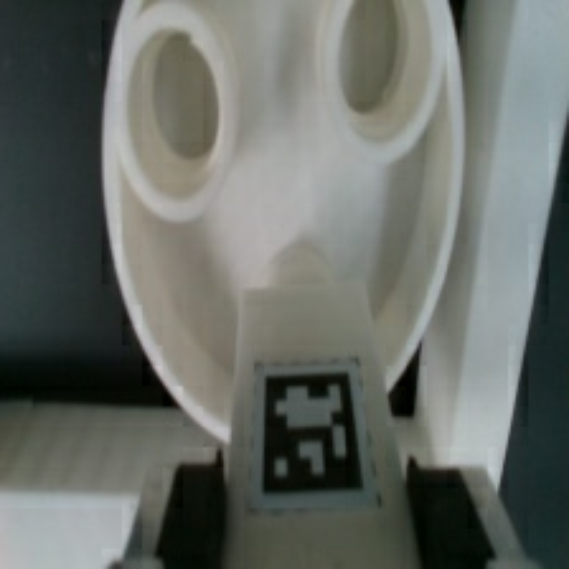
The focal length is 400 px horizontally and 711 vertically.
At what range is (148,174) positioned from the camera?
0.122 m

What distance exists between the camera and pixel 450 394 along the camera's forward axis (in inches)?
5.40

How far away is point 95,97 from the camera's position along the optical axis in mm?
135

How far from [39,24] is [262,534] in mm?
119

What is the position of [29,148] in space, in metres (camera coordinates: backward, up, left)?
(-0.138, 0.025, 0.089)

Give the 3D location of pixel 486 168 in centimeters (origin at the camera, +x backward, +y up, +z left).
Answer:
(-11.9, 1.8, -5.8)

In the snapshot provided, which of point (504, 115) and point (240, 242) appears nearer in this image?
point (504, 115)

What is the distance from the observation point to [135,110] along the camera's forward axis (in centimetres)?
12.1

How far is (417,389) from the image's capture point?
0.164 meters

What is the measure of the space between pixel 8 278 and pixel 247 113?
3.75 inches

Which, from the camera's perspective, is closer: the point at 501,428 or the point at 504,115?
the point at 504,115

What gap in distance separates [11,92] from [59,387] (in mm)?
63

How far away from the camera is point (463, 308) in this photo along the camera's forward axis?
0.129 metres

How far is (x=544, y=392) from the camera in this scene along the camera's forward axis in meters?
0.173

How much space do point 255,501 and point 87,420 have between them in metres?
0.104

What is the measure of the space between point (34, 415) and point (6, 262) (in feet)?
0.111

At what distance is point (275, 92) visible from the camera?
0.131 m

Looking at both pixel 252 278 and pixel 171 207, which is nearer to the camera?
pixel 171 207

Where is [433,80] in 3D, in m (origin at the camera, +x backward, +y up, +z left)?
(-0.115, 0.032, -0.041)

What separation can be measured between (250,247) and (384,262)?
4.9 cm

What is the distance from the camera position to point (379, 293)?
148 mm
